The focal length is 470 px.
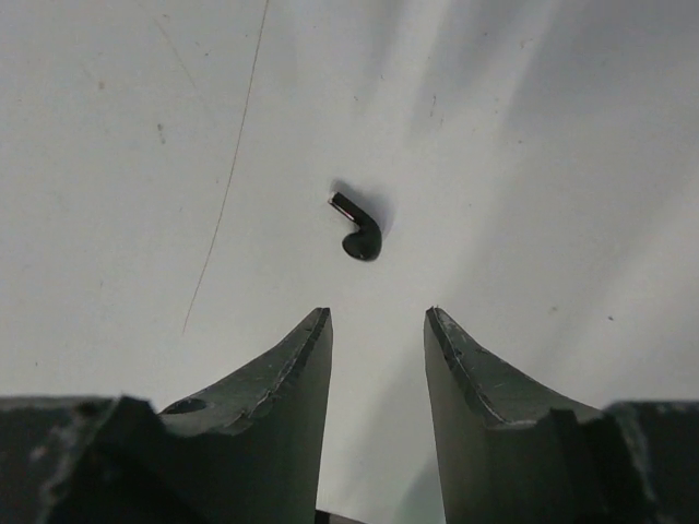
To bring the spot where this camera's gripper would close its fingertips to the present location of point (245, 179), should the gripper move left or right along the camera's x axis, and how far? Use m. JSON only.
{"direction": "left", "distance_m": 0.051}

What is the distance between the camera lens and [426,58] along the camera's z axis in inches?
6.61

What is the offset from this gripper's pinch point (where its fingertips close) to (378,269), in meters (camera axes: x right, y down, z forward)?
(0.004, -0.015, 0.057)

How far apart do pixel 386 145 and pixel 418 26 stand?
0.142 ft

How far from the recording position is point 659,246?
0.19m

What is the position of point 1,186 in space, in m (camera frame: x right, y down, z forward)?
(-0.145, -0.032, 0.205)

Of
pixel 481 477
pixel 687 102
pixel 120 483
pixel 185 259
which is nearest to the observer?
pixel 120 483

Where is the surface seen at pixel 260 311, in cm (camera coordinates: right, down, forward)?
(-4.1, 2.3, 22.1)

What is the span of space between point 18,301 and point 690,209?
30.2 cm

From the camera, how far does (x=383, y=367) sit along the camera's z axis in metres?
0.23

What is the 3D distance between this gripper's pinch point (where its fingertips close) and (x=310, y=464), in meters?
0.06

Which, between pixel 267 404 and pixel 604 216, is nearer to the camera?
pixel 267 404

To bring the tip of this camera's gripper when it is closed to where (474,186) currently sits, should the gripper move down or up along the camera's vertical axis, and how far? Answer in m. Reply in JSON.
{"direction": "up", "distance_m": 0.048}

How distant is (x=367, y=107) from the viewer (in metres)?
0.18

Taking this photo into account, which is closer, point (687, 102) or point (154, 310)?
point (687, 102)

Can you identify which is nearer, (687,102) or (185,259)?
(687,102)

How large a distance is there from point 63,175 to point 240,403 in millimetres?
169

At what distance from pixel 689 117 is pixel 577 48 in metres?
0.05

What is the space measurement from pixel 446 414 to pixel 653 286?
15.1cm

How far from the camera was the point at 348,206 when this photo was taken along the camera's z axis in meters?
0.19

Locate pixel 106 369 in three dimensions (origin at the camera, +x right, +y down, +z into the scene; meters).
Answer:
(-0.122, 0.054, 0.244)

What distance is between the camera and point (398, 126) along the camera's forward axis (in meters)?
0.18

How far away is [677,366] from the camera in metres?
0.21

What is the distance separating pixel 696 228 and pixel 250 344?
20.3 cm

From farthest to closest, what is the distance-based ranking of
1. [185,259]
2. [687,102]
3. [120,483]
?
[185,259] → [687,102] → [120,483]

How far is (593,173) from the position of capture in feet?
0.59

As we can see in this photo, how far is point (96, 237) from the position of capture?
21.1 centimetres
